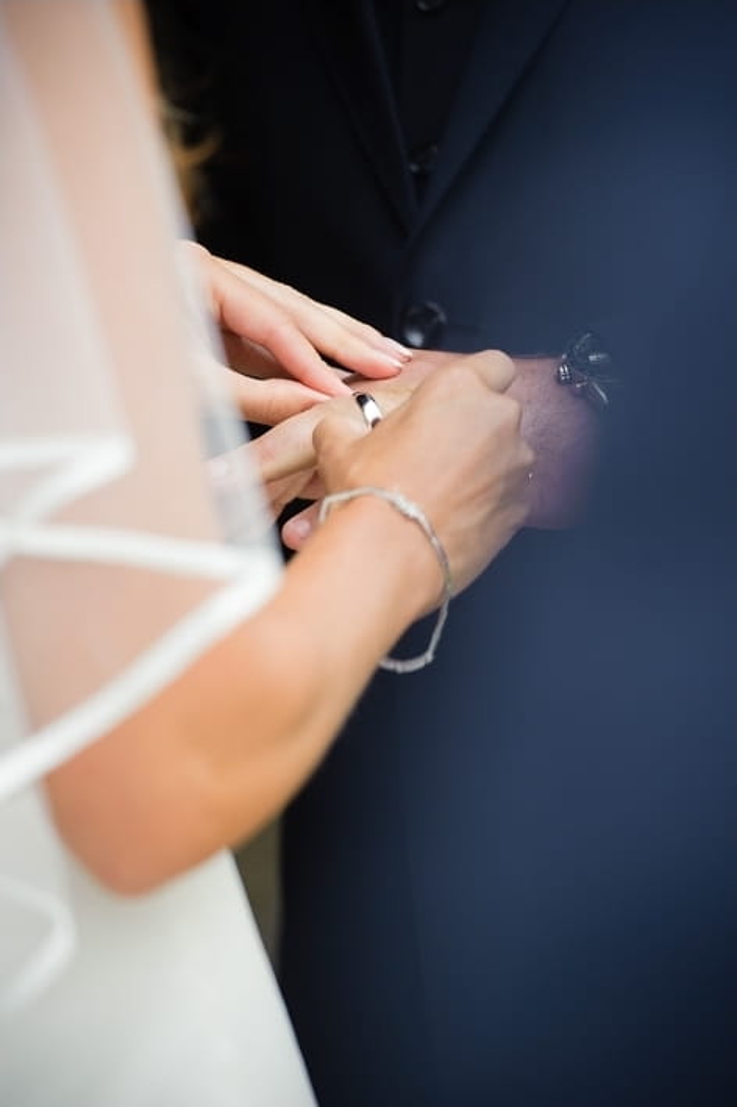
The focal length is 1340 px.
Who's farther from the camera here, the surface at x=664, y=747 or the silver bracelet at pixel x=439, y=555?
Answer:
The surface at x=664, y=747
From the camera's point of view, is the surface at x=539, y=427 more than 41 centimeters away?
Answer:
Yes
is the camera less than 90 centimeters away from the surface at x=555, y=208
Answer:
Yes
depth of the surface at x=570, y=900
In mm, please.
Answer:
659 millimeters
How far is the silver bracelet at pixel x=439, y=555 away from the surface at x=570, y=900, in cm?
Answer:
25.5 centimeters
